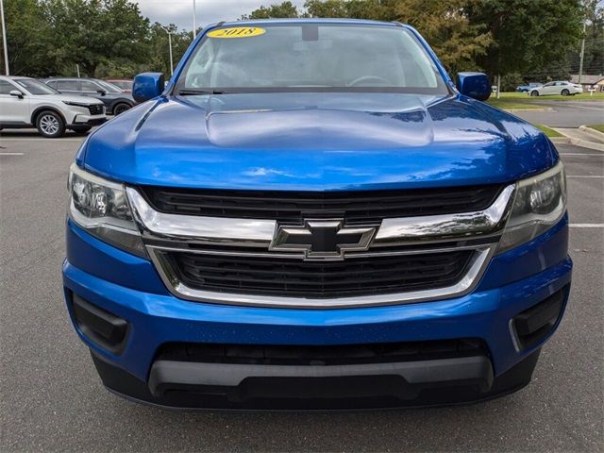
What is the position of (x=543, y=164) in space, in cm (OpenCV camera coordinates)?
(88, -23, 205)

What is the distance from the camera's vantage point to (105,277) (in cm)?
194

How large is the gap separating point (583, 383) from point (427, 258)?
4.81 ft

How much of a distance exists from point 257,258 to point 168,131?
62 cm

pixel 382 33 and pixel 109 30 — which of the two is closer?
pixel 382 33

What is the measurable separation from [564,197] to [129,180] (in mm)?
1628

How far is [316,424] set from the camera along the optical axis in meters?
2.42

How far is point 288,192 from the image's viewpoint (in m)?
1.77

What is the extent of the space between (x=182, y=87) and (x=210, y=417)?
5.87ft

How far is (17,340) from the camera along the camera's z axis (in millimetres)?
3213

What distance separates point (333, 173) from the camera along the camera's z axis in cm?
178

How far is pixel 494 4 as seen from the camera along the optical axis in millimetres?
33969

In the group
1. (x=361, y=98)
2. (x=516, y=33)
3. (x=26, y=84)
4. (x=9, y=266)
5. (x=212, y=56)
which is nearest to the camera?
(x=361, y=98)

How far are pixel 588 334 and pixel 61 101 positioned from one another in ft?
48.0

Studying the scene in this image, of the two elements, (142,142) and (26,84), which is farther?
(26,84)

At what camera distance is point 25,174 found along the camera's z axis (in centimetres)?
911

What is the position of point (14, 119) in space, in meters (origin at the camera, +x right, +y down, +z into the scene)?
(-7.57, -2.82, 14.81)

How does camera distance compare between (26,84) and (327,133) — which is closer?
(327,133)

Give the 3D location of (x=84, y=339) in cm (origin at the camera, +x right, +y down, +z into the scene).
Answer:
(-80, 42, 207)

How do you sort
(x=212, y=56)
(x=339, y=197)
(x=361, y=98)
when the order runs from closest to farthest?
(x=339, y=197)
(x=361, y=98)
(x=212, y=56)

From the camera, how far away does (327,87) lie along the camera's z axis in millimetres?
3039

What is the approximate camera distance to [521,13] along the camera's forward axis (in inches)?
1334

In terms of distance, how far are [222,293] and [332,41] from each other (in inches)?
84.9
